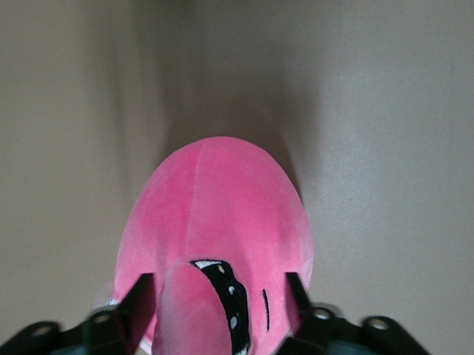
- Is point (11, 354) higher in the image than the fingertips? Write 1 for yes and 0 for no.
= 0
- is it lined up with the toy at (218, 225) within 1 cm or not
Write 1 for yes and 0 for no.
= 0
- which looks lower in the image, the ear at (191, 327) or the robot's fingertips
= the ear at (191, 327)
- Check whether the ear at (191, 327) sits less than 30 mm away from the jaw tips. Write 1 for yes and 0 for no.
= 0
